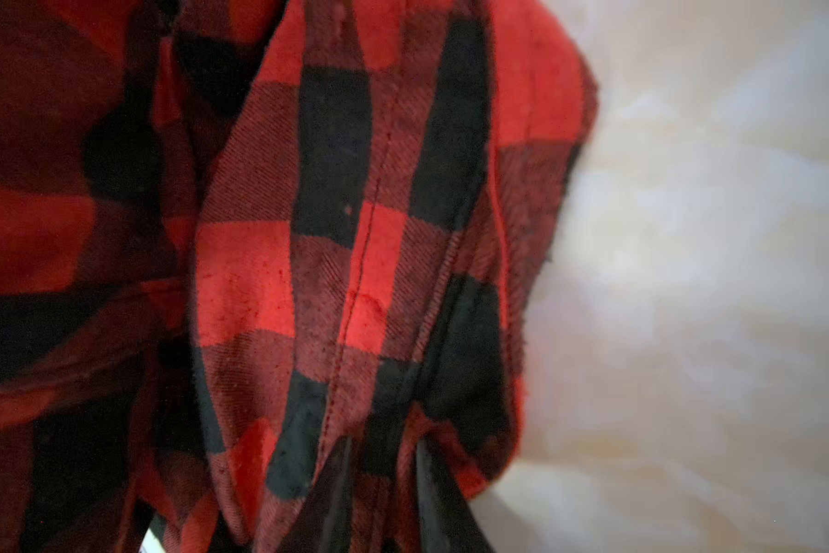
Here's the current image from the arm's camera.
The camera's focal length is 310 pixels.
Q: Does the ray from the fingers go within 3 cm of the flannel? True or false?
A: false
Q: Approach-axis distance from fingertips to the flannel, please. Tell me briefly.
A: The flannel: 3.6 cm.
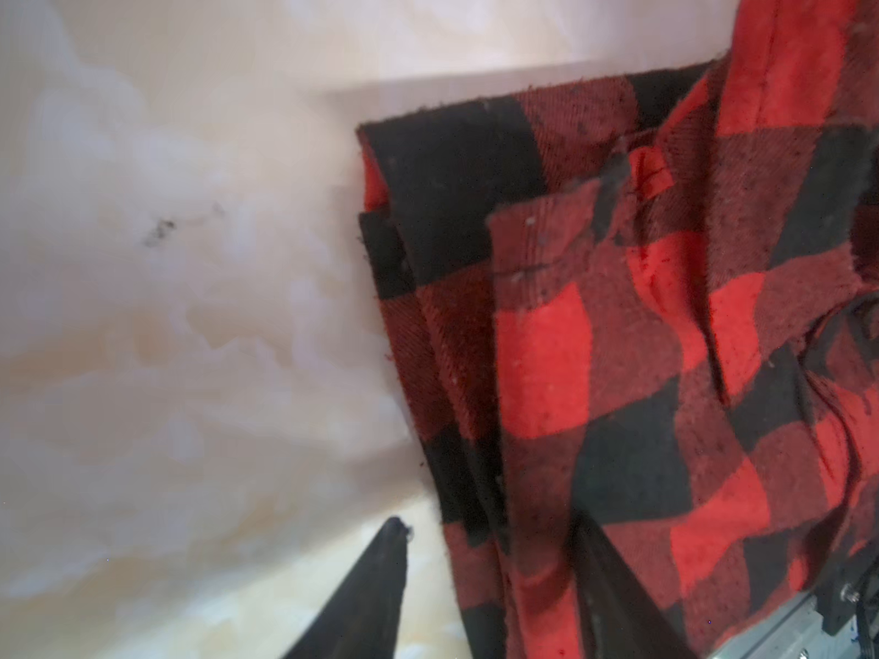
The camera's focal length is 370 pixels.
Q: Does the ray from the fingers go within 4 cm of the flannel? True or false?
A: false
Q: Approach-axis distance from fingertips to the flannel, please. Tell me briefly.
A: The flannel: 3.5 cm.
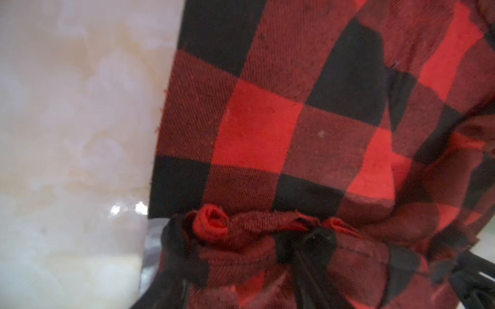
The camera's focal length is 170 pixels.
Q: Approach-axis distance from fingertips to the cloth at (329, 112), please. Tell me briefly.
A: The cloth at (329, 112): 2.2 cm.
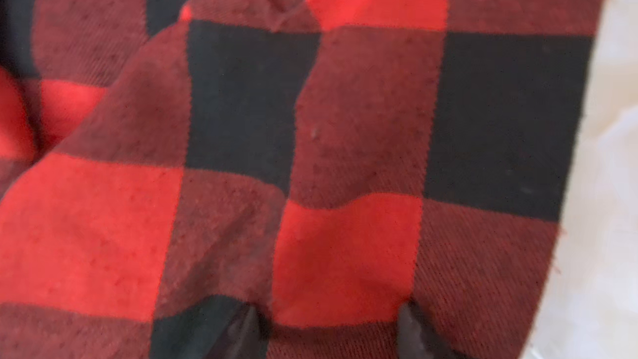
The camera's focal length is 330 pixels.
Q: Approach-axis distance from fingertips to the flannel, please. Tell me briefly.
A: The flannel: 2.7 cm.
